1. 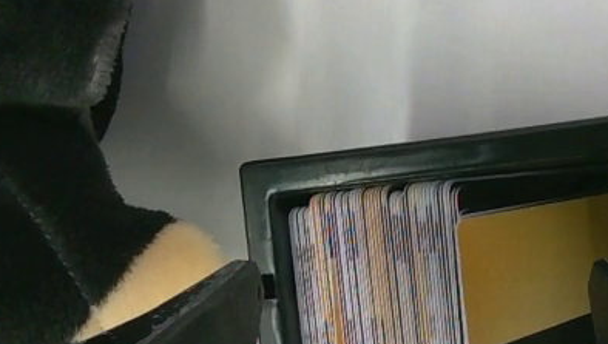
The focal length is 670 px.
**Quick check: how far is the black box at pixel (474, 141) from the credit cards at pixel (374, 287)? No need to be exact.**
Around 2 in.

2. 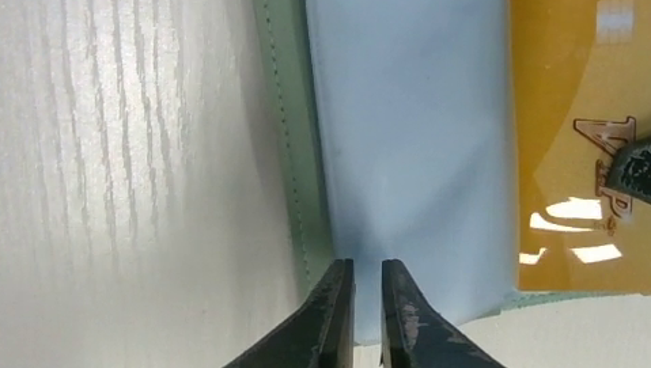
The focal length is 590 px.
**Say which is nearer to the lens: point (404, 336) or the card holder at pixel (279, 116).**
That would be point (404, 336).

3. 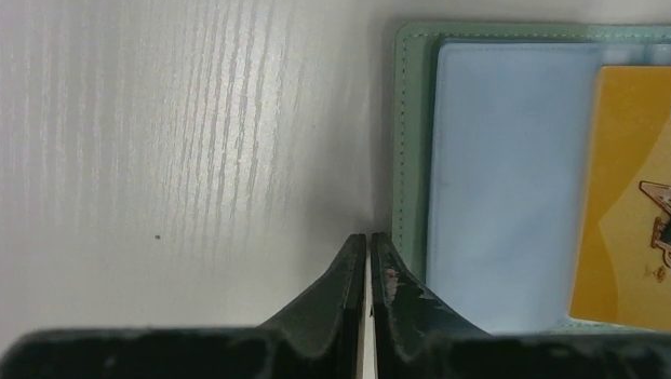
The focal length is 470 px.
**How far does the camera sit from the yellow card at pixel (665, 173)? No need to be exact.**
I'd estimate 5 in.

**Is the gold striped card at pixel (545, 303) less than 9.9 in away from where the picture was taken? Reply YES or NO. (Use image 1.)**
YES.

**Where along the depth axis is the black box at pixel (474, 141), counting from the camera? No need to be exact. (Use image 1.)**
The black box at pixel (474, 141) sits about 7 in away.

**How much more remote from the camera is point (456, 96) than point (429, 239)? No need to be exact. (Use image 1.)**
3 in behind.

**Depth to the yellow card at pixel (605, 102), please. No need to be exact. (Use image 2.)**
It's about 6 in away.

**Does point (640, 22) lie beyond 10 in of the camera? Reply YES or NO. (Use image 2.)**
NO.

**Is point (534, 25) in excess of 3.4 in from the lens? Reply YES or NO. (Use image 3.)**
YES.

